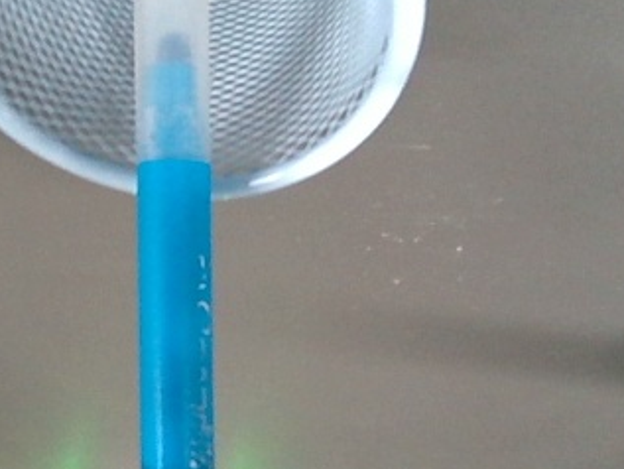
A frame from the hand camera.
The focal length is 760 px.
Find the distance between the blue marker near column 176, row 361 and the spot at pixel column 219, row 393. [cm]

30.2

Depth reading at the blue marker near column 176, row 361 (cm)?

14.2

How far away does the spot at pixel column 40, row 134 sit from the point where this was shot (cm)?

15.1

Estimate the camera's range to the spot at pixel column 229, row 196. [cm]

16.6

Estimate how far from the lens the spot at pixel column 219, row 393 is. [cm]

43.5

